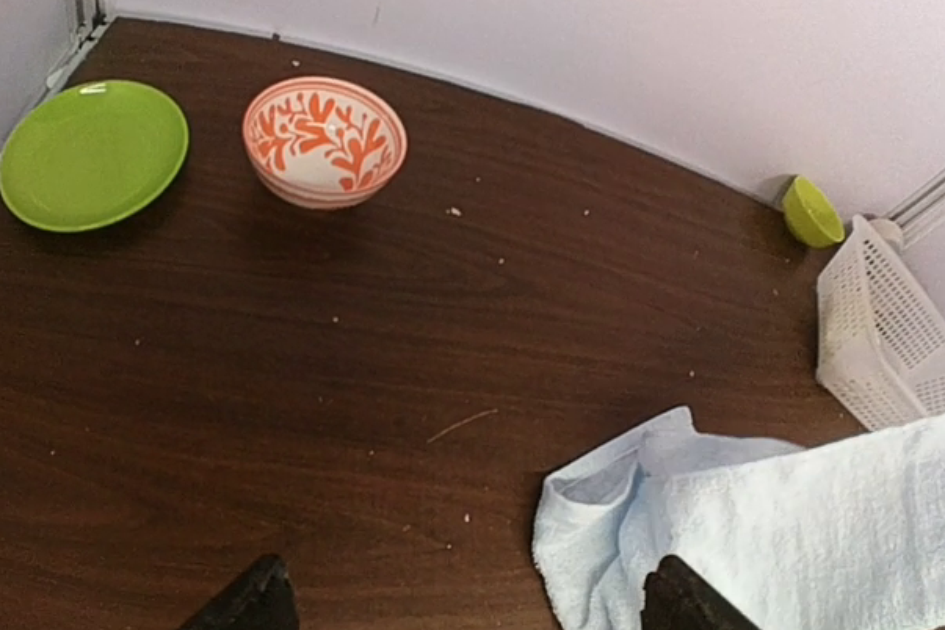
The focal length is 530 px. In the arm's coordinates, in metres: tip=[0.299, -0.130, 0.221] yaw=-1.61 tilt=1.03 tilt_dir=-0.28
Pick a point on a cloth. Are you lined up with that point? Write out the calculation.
Cloth: pixel (753, 525)
Spot straight below the gripper: (330, 594)
Offset right in the picture ≈ 0.222 m
Offset up in the picture ≈ 0.031 m
Picture right, in the arm's axes = (cos(yaw), sin(yaw)) = (cos(-1.61), sin(-1.61)) = (-0.039, -0.999)
Picture up, in the arm's axes = (-sin(yaw), cos(yaw)) = (0.999, -0.039)
Move = offset right × picture right + offset up × picture up = 0.222 × (-0.039, -0.999) + 0.031 × (0.999, -0.039) = (0.022, -0.223) m
New position = tip + move = (0.299, -0.130) + (0.022, -0.223) = (0.321, -0.353) m
Distance to move = √(0.022² + (-0.223)²) = 0.224 m
Lined up (within 0.02 m)? 0.224 ≥ 0.02, so no
